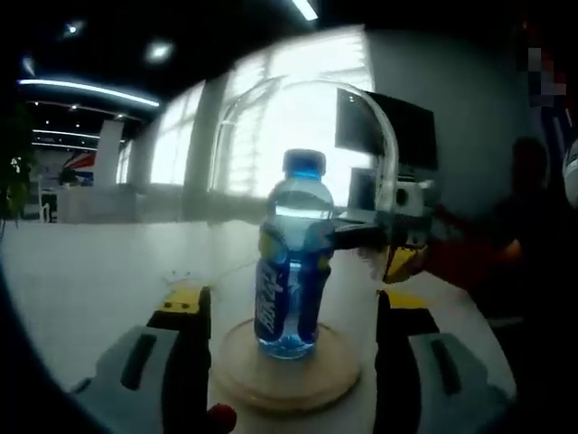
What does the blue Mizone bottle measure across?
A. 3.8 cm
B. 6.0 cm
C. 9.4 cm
B

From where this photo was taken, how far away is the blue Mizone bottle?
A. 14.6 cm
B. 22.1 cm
A

